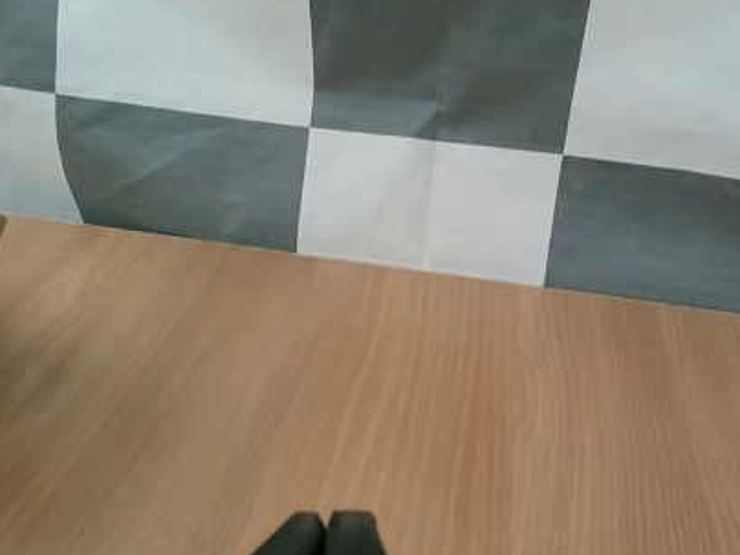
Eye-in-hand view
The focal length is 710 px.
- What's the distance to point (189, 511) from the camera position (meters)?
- Depth: 0.274 m.
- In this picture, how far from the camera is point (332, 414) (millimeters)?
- 328 mm or so.
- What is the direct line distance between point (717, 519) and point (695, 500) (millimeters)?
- It's about 11 mm.
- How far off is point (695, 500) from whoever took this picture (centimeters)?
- It's about 28.8 cm away.
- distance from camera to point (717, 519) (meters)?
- Depth: 0.280 m.
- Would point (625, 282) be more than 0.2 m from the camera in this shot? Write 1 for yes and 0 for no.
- 1
